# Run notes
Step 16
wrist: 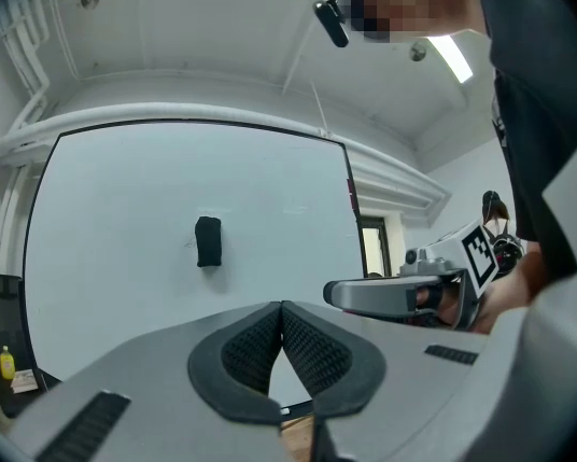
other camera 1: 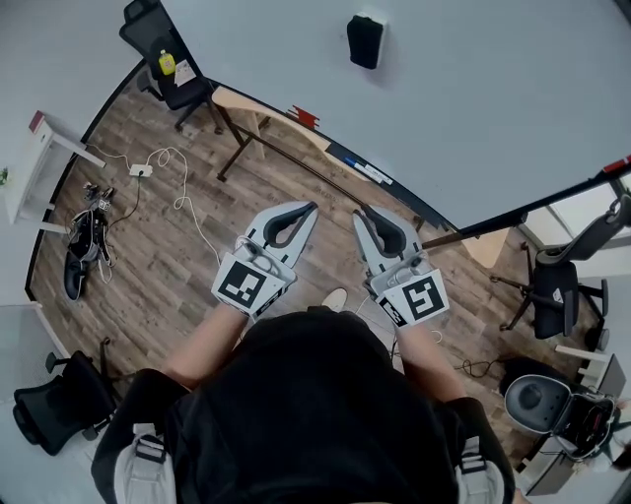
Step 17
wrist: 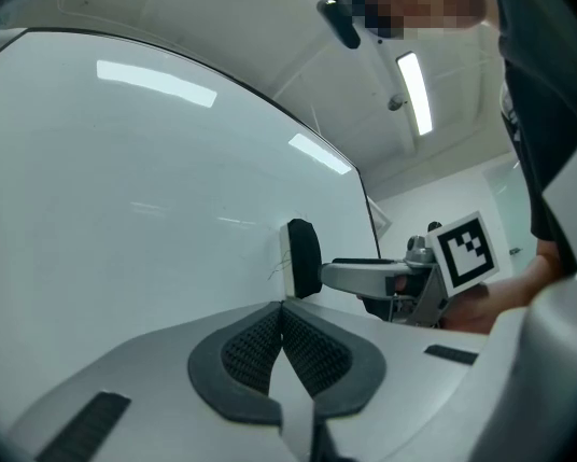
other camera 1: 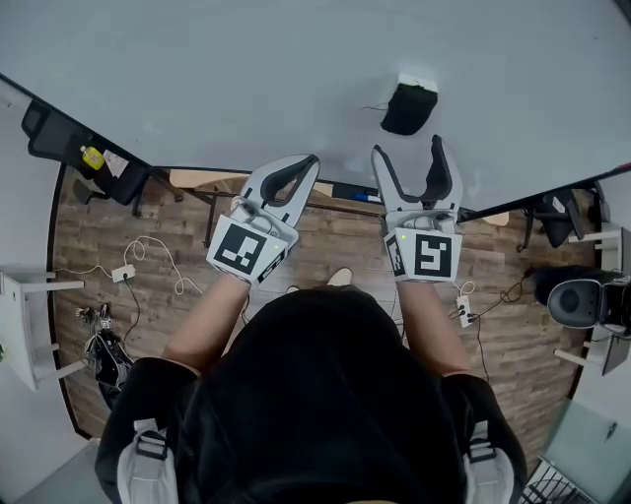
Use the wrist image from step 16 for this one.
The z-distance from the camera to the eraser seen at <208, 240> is 347 millimetres.
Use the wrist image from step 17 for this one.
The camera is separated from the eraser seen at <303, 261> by 232 millimetres.
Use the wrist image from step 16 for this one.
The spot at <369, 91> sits 1659 millimetres from the camera.
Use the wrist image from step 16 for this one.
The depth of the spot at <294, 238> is 464 millimetres.
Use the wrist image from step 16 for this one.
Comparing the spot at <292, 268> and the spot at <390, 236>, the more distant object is the spot at <390, 236>.
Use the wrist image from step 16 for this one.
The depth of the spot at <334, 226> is 519 millimetres.
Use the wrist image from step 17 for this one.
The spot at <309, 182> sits 373 millimetres from the camera.
